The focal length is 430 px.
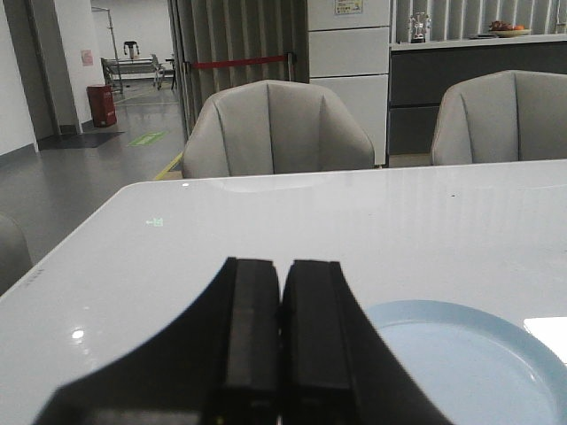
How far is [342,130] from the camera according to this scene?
1.104 meters

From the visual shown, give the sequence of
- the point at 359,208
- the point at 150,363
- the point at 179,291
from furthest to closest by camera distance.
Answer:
the point at 359,208 → the point at 179,291 → the point at 150,363

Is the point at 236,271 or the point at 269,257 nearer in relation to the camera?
the point at 236,271

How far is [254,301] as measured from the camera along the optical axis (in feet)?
0.313

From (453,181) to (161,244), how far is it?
52.4cm

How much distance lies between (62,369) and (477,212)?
0.576 m

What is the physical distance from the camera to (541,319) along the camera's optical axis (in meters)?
0.417

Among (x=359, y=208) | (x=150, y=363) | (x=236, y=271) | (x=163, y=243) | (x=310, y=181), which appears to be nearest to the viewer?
(x=150, y=363)

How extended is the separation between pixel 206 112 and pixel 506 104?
0.742 m

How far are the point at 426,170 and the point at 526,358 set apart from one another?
54.6 cm

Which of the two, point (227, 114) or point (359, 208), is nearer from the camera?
point (359, 208)

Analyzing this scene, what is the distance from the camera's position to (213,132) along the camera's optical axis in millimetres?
1098

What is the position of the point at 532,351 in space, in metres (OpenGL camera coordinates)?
(0.213, -0.136, -0.376)

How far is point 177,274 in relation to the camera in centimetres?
53.9

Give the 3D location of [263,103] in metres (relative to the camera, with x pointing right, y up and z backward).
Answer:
(-0.056, 0.242, -1.169)

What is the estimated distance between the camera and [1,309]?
0.492 metres

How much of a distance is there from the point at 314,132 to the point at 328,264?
104.8 centimetres

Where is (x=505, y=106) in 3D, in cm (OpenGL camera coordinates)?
(53.9, 21.0, -106.7)

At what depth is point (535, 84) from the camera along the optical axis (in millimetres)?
1056

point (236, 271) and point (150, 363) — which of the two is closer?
point (150, 363)

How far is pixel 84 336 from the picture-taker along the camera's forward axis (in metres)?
0.434

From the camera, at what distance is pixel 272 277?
106mm
